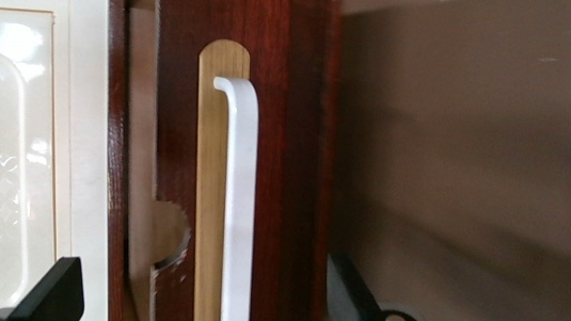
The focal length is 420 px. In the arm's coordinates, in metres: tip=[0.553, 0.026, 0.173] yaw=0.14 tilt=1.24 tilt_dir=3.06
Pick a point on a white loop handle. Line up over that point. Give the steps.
White loop handle: pixel (239, 210)
Spot straight below the gripper: (516, 205)
Error right in the picture: about -0.037 m
Error up in the picture: about 0.002 m
Picture right, in the arm's axes = (cos(yaw), sin(yaw)) = (cos(0.14), sin(0.14)) = (0.990, 0.140)
Picture up, in the arm's axes = (-sin(yaw), cos(yaw)) = (-0.140, 0.990)
Move = error right * picture right + error up * picture up = -0.037 * (0.990, 0.140) + 0.002 * (-0.140, 0.990) = (-0.037, -0.003) m
Goal = tip + move = (0.553, 0.026) + (-0.037, -0.003) = (0.516, 0.023) m
Distance to move = sqrt((-0.037)^2 + (-0.003)^2) = 0.037 m
Lined up before the move (within 0.02 m)? 0.037 >= 0.02, so no
